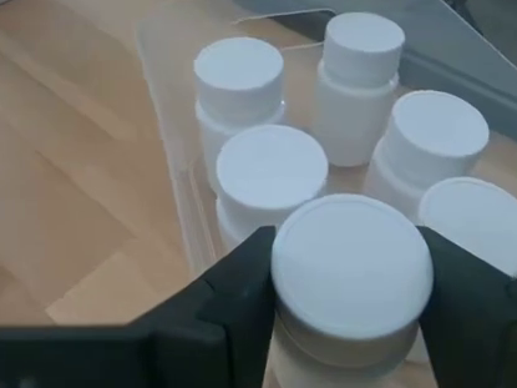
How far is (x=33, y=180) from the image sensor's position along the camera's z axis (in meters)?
0.22

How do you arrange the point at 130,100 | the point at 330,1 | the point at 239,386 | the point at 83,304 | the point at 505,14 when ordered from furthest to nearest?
1. the point at 505,14
2. the point at 330,1
3. the point at 130,100
4. the point at 83,304
5. the point at 239,386

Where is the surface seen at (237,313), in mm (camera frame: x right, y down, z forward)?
(-3, 19, 67)

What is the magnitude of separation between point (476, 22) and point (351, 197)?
2335 mm

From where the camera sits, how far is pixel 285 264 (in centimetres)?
8.6

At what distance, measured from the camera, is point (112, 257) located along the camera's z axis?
0.634 feet

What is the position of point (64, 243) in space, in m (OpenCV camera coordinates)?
(-0.089, 0.023, 0.198)

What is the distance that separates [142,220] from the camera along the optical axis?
0.20 m

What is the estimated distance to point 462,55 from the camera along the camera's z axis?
0.799 ft

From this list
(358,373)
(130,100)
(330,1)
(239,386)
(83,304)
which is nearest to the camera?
(239,386)

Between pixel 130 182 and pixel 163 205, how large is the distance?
0.078 ft

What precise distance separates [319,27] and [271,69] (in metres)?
0.16

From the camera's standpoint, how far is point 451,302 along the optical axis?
7.3 cm

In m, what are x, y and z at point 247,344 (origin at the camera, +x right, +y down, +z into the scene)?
(-0.002, 0.027, 0.074)

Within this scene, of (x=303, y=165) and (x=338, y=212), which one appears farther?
(x=303, y=165)

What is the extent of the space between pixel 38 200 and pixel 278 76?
0.455 ft

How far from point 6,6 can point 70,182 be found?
0.632 ft

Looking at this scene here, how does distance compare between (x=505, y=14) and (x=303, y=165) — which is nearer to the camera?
(x=303, y=165)

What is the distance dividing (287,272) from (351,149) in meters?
0.14

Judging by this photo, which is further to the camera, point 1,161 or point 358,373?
point 1,161

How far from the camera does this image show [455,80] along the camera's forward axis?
0.25 meters

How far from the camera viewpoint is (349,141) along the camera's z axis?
20.4 cm

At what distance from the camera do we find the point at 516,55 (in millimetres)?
1791
